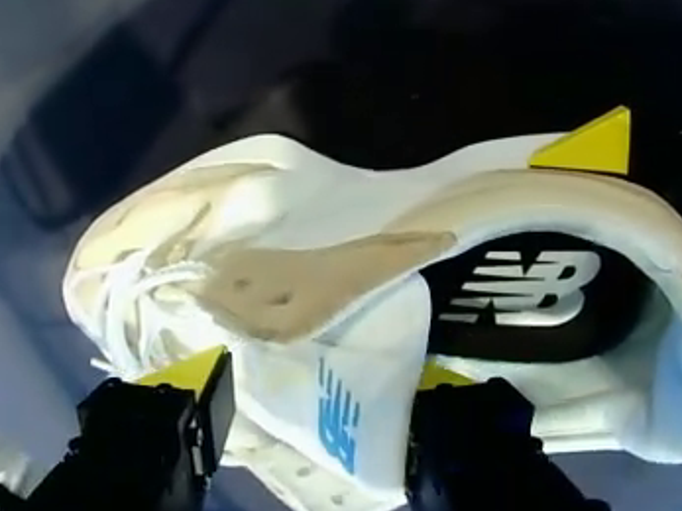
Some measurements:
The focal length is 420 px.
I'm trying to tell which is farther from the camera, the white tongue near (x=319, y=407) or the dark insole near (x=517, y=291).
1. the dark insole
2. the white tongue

1.

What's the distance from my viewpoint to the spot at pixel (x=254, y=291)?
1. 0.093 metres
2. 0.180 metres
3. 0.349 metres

1.

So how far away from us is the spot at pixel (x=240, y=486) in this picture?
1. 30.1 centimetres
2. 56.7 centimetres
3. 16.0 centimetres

1.

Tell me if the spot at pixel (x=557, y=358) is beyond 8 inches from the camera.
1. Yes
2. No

2.

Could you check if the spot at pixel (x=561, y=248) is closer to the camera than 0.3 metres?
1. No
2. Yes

2.

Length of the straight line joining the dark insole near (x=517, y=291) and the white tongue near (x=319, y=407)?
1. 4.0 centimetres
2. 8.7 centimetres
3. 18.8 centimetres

2.

